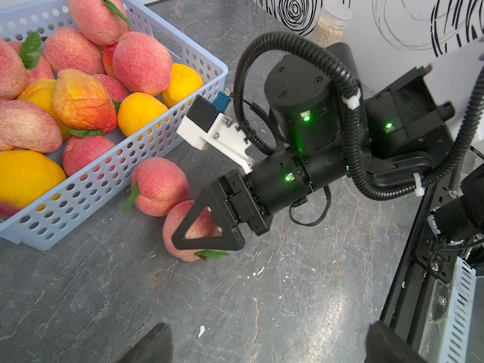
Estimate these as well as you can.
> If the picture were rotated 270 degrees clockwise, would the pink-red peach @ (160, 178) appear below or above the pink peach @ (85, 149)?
Above
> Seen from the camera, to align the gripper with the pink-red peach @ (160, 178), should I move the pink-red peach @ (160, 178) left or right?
Right
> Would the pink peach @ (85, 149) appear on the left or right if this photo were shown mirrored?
Right
